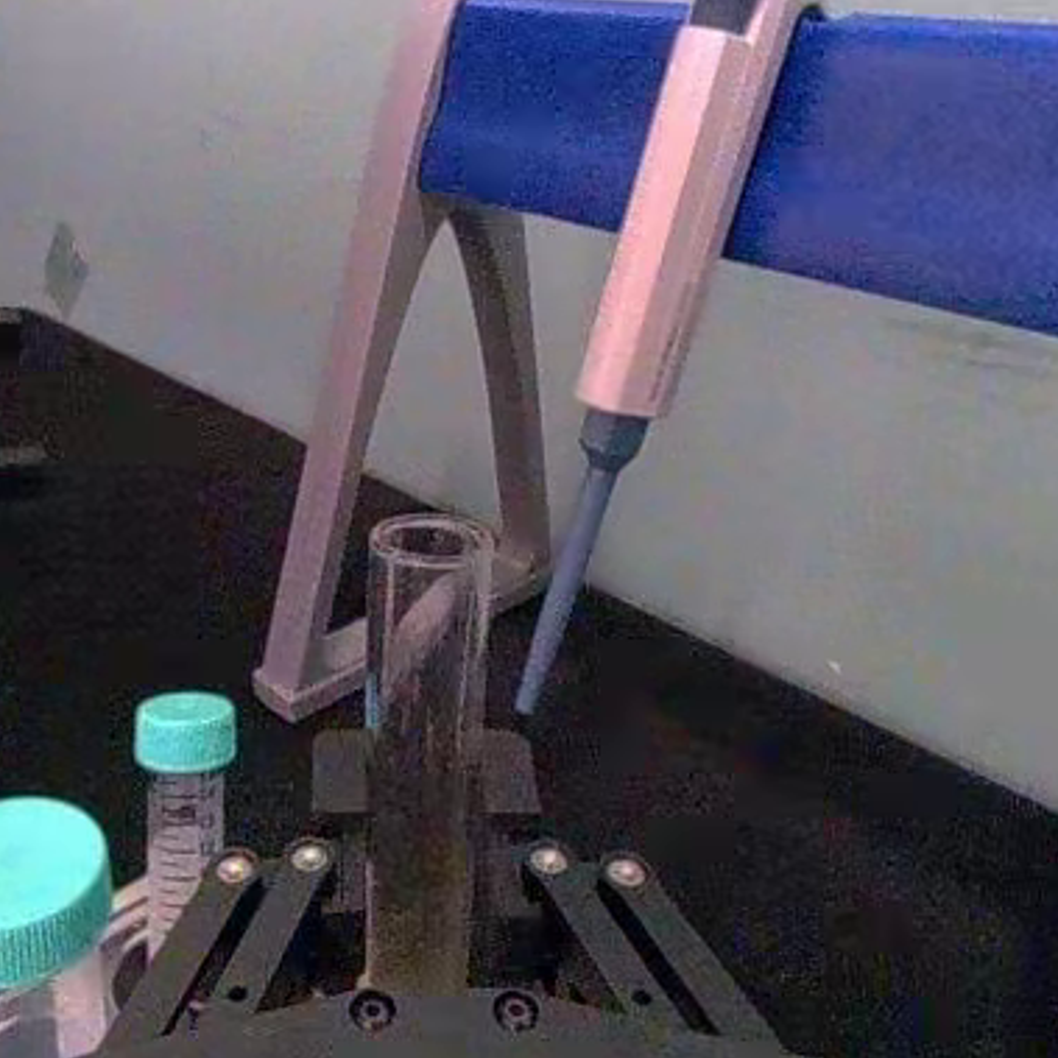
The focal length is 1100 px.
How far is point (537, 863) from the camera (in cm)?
13.7
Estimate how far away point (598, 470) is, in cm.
31.4
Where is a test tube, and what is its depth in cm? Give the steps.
Location: (436, 777)
Endpoints: (372, 752), (478, 755)
Span in pixels = √((478 − 372)² + (755 − 752)²) = 106 px
Actual span ≈ 1.4 cm
Depth = focal length × actual span ÷ span in pixels = 1100 × 1.4 ÷ 106 = 14.5 cm
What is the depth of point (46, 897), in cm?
19.4
